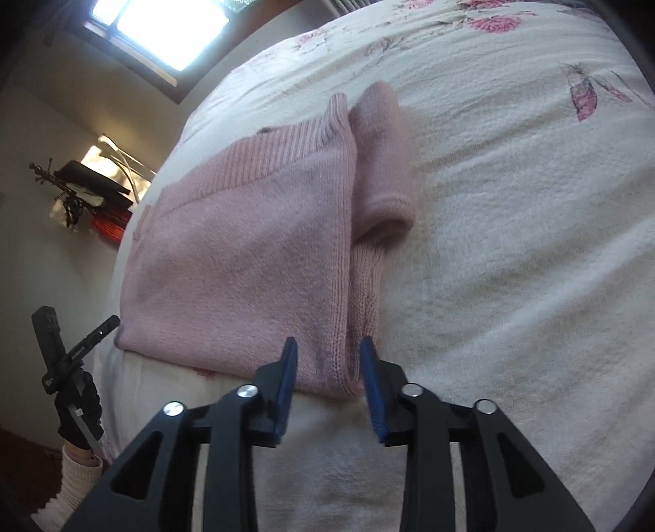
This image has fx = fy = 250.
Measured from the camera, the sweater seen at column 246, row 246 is 211 mm away.
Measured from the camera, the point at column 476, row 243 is 120 mm away.
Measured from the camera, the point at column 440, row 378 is 109 mm away.
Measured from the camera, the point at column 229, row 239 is 222 mm away.
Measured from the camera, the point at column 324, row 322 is 149 mm away.
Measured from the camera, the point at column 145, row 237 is 326 mm away.
